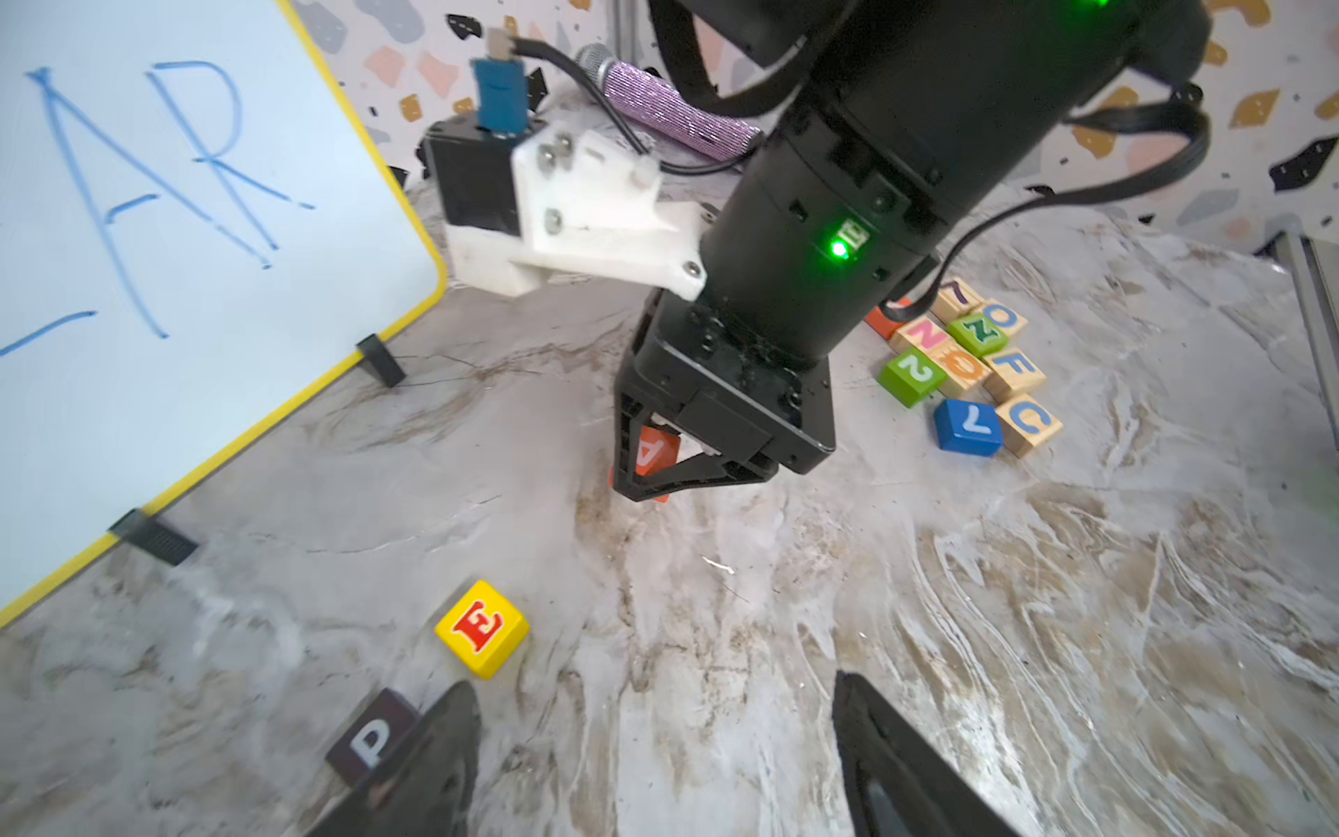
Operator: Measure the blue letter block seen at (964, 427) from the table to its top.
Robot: It stands 1.6 cm high.
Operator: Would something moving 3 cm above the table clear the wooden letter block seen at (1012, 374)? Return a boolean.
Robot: True
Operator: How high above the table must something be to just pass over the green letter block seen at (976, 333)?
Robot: It reaches 1.9 cm.
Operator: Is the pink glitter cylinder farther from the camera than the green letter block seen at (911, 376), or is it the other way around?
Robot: the pink glitter cylinder
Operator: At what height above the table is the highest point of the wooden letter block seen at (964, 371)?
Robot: It reaches 1.5 cm.
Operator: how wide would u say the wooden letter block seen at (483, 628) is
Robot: My estimate is 3.3 cm.
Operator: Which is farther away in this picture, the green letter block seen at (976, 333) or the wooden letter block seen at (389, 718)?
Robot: The green letter block is the farther one.
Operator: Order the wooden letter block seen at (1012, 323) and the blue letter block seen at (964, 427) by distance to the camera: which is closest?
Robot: The closer one is the blue letter block.
